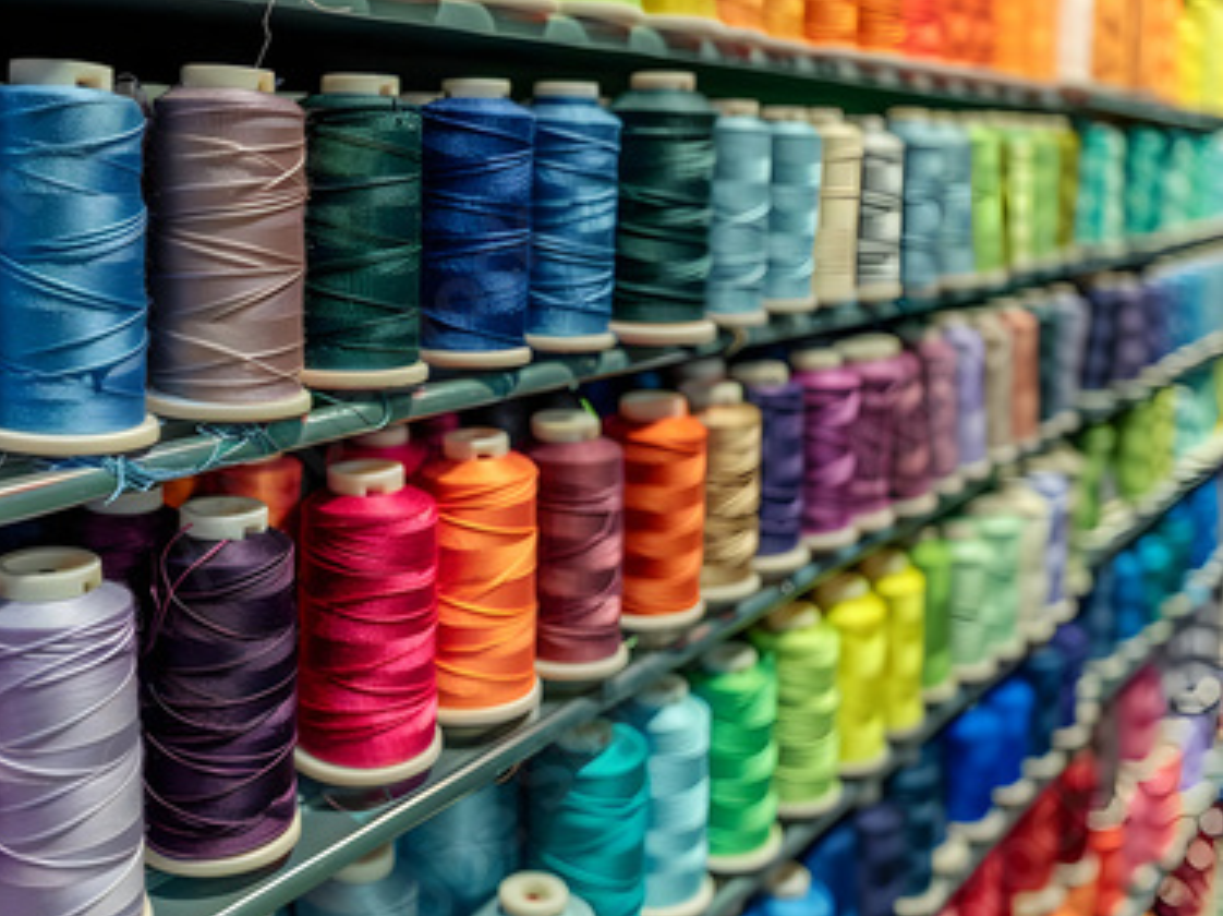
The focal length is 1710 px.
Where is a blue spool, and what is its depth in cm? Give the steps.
Pixel: (60, 269)
Opposite edges: (53, 86), (67, 449)
Size in pixels = √((67 − 53)² + (449 − 86)²) = 363 px
Physical size ≈ 10.5 cm
Depth = focal length × physical size ÷ size in pixels = 1710 × 10.5 ÷ 363 = 49.5 cm
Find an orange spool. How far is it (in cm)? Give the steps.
Pixel: (485, 577)
Opposite edges: (482, 430), (488, 721)
Size in pixels = √((488 − 482)² + (721 − 430)²) = 291 px
Physical size ≈ 11.2 cm
Depth = focal length × physical size ÷ size in pixels = 1710 × 11.2 ÷ 291 = 65.8 cm
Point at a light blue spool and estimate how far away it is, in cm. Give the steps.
Pixel: (573, 220)
Opposite edges: (570, 351), (573, 83)
Size in pixels = √((573 − 570)² + (351 − 83)²) = 268 px
Physical size ≈ 10.5 cm
Depth = focal length × physical size ÷ size in pixels = 1710 × 10.5 ÷ 268 = 67.0 cm
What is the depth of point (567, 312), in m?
0.674
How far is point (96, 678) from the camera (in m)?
0.506
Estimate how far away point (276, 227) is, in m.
0.538
